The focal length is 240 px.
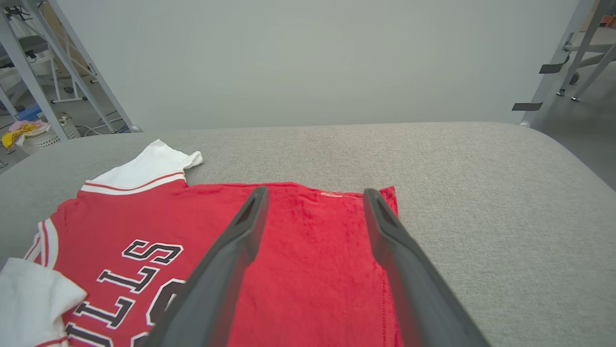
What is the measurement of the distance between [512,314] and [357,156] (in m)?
0.232

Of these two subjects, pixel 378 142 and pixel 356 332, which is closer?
pixel 356 332

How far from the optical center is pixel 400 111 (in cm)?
61.9

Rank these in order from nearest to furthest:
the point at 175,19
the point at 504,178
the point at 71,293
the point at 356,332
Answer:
the point at 356,332
the point at 71,293
the point at 504,178
the point at 175,19

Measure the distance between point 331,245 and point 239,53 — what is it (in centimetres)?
54.4

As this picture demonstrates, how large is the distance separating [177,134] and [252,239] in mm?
466

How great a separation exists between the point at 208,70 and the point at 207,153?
352 mm

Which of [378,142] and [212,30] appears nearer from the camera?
[378,142]

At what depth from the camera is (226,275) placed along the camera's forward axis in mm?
66

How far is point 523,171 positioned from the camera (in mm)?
297

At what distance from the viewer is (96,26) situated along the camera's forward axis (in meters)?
0.590

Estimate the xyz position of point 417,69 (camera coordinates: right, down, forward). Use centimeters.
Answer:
(26.1, -24.2, 54.7)

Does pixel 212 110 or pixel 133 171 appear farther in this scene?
pixel 212 110

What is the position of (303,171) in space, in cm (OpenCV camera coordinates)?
(-0.5, -0.2, 32.8)

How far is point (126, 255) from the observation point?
0.252 meters

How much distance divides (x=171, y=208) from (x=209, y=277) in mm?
274

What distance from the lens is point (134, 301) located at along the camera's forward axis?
21.6cm

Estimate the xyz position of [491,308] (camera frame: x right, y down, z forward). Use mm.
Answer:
(149, 109, 184)

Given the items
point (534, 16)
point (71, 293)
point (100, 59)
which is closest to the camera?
point (71, 293)

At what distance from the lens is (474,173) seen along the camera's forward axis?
0.299 metres

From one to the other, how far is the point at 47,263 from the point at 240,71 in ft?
1.739

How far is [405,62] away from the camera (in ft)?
1.770

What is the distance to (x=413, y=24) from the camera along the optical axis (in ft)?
1.606
